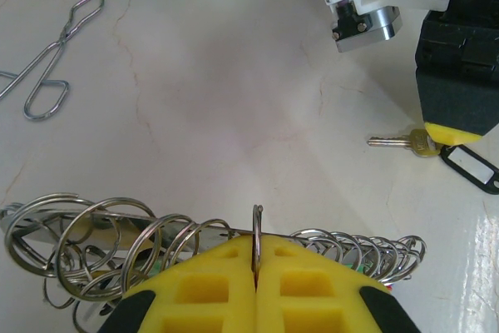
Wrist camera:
Prompt: which way from the key at pixel (402, 141) are the jaws in the image, right or left? Answer in JSON.
Response: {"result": "left"}

Prompt: which direction should the gripper slide sideways so it gets closer to the black tag at pixel (475, 170)? Answer in JSON.
Response: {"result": "right"}

